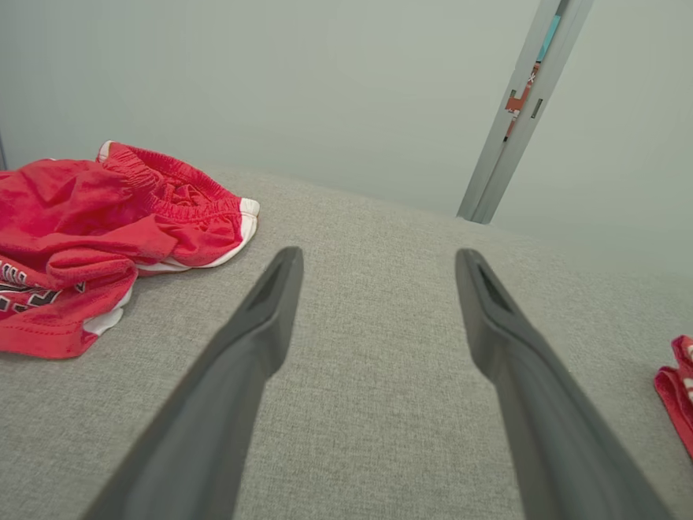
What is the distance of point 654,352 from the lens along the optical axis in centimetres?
31.2

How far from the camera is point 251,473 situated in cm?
18.7

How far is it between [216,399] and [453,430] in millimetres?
190

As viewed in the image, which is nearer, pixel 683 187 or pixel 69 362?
pixel 69 362

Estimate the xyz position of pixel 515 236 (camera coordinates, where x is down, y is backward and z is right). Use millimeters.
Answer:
(-28, -455, 205)

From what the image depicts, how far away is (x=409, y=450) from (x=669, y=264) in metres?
0.897

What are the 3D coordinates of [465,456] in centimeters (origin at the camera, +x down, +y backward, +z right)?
(10.7, -21.1, 6.5)

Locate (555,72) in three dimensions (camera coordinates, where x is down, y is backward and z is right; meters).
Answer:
(-0.323, -0.622, 0.359)

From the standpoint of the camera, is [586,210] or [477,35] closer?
[477,35]

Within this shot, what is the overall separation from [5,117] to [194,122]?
398 millimetres

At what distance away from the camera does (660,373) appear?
0.279 m

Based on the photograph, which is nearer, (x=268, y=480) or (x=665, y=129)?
(x=268, y=480)

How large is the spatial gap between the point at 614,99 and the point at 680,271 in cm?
44.0

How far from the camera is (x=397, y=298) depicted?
303mm

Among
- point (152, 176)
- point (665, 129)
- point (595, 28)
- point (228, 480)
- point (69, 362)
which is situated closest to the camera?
point (228, 480)

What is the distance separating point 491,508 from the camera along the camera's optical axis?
0.193 metres

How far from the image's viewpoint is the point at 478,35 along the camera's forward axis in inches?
23.84

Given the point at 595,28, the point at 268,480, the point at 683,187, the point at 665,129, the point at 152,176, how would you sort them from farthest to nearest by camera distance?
the point at 683,187 > the point at 665,129 > the point at 595,28 > the point at 152,176 > the point at 268,480

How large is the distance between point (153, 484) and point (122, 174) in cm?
26.2

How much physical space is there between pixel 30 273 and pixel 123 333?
59 mm

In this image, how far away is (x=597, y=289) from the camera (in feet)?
1.257

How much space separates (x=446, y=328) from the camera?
286mm

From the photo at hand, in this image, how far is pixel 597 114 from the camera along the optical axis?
0.650 metres
